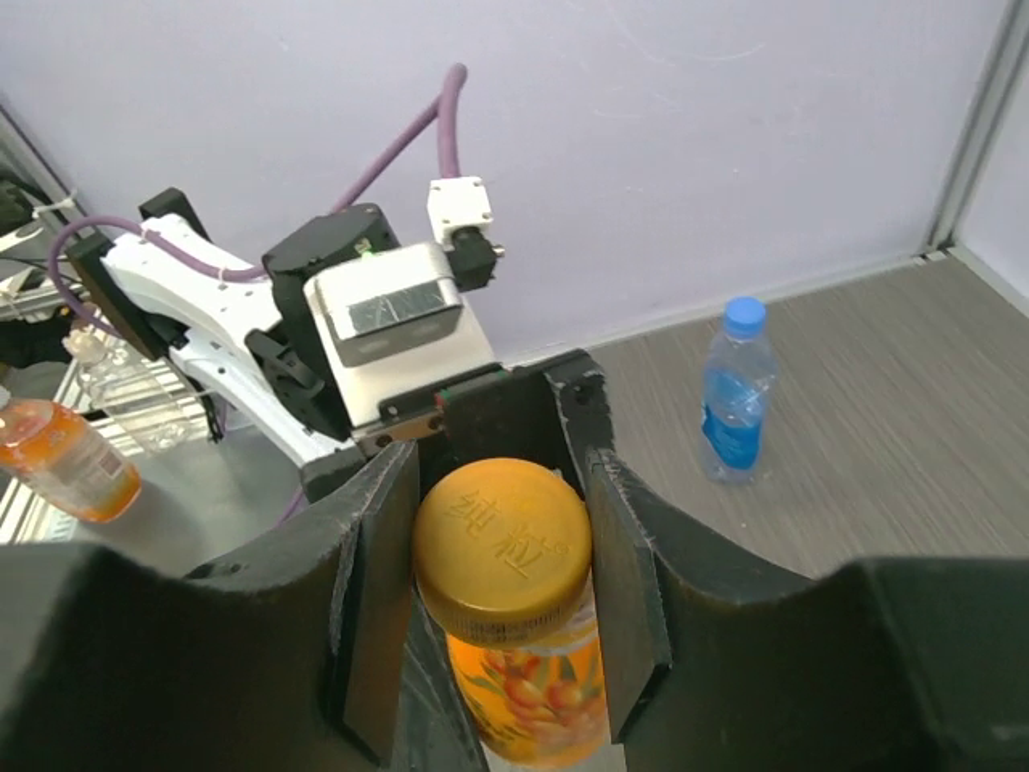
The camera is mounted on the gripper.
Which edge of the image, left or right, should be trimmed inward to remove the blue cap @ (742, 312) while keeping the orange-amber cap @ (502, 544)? right
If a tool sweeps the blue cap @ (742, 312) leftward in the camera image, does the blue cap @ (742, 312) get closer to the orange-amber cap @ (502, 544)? yes
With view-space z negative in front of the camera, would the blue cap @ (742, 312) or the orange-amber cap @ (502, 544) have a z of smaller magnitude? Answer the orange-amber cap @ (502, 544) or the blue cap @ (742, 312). the orange-amber cap
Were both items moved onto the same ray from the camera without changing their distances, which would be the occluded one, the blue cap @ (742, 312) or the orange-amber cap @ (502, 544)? the blue cap
